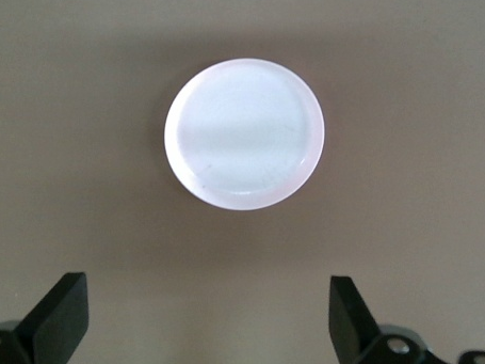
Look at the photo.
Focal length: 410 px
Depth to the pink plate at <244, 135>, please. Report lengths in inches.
19.3 in
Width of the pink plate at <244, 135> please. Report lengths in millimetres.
185 mm
